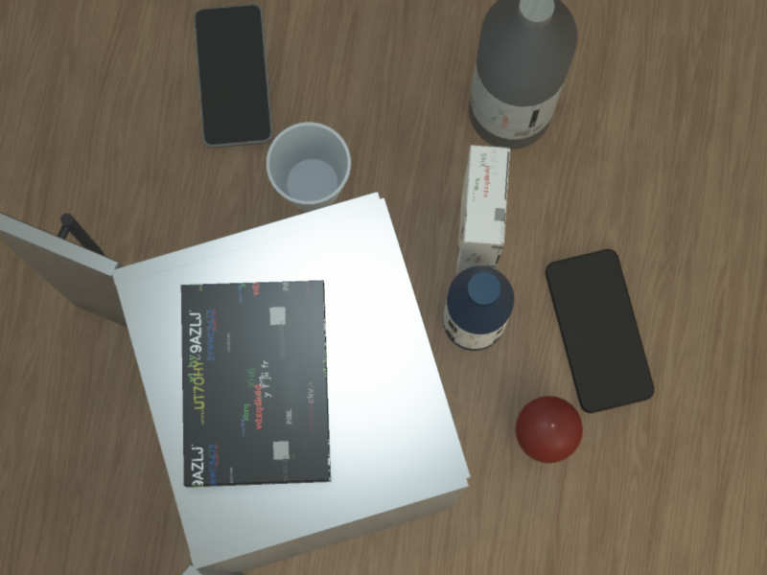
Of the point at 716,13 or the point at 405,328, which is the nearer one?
the point at 405,328

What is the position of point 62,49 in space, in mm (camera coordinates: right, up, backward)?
(-338, 251, -1726)

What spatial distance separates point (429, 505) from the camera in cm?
139.3

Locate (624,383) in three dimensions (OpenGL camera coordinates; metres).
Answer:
(0.243, -0.097, -1.653)

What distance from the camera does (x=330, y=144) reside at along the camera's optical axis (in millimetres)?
1648

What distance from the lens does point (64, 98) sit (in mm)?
1717

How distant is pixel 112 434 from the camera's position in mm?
1653

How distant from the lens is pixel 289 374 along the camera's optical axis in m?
1.250

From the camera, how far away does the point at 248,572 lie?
1.628m

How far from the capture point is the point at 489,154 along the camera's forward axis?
1.516 metres

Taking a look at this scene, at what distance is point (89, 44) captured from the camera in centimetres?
172.7

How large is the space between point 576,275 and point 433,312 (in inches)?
5.94

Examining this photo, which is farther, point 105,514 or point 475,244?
point 105,514

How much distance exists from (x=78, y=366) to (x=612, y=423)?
21.45 inches

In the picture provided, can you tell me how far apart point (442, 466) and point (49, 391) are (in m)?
0.558

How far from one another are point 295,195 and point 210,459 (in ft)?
1.667

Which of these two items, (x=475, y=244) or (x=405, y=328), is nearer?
(x=405, y=328)
